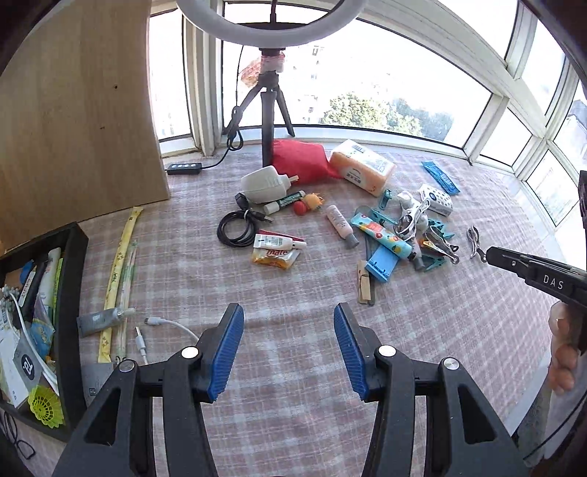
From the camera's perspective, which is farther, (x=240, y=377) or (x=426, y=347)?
(x=426, y=347)

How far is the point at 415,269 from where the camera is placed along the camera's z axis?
31.3 cm

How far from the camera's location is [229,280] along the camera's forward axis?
0.897 feet

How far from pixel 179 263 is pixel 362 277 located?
24.5 centimetres

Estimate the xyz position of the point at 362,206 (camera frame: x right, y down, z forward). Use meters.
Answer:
(0.120, -0.071, 0.356)

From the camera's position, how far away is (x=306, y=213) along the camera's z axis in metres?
0.35

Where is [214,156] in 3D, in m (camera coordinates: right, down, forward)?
(-0.151, -0.184, 0.406)

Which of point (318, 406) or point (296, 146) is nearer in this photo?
point (318, 406)

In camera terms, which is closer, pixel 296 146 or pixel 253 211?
pixel 253 211

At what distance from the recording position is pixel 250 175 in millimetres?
304

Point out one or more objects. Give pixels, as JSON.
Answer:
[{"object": "black tray", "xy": [75, 294]}, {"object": "white cable", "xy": [157, 321]}, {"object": "grey tube", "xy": [101, 319]}]

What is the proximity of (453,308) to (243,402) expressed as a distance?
33.2 centimetres

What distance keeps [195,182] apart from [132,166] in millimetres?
119

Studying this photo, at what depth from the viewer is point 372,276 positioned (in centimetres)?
29.9

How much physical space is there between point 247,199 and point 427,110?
587 mm

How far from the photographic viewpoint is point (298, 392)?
210 mm

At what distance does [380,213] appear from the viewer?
0.35m

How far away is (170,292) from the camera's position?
25.2 cm
